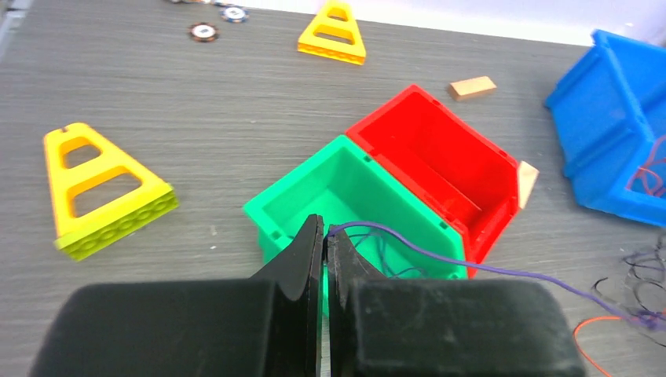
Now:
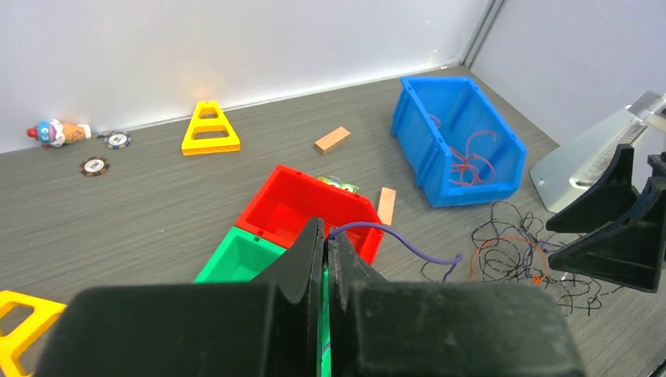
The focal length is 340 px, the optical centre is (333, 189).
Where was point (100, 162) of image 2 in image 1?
[210, 30]
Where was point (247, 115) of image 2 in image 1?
[379, 31]
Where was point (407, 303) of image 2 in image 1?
on the gripper
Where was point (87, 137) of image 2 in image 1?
[205, 2]
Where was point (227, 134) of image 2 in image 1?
[352, 43]
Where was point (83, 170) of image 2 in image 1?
[191, 33]
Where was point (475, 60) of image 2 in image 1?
out of view
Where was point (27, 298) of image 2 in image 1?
[101, 140]
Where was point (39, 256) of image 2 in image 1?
[123, 103]
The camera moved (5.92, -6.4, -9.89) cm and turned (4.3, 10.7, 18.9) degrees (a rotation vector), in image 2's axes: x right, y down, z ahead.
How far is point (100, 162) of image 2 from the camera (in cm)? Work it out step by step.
In image 1: (210, 30)
Lens distortion: small
Without the rotation = (210, 30) rotated by (-4.3, -10.7, -18.9) degrees = (92, 107)
Shift in y = 107 - 162 = -55 px
Pixels from centre = 107 - 189 = -82 px
Depth = (focal length * move down - pixels from centre * move ahead) / shift = (340 * (-6.4) - (-82) * (-9.89)) / (-55) = (-2176 - 810.98) / (-55) = -2986.98 / (-55) = 54.3 cm
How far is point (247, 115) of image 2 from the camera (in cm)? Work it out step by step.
In image 1: (379, 31)
Lens distortion: small
Without the rotation = (379, 31) rotated by (-4.3, -10.7, -18.9) degrees = (268, 64)
Shift in y = 64 - 115 = -51 px
Pixels from centre = 64 - 189 = -125 px
Depth = (focal length * move down - pixels from centre * move ahead) / shift = (340 * (-6.4) - (-125) * (-9.89)) / (-51) = (-2176 - 1236.25) / (-51) = -3412.25 / (-51) = 66.9 cm
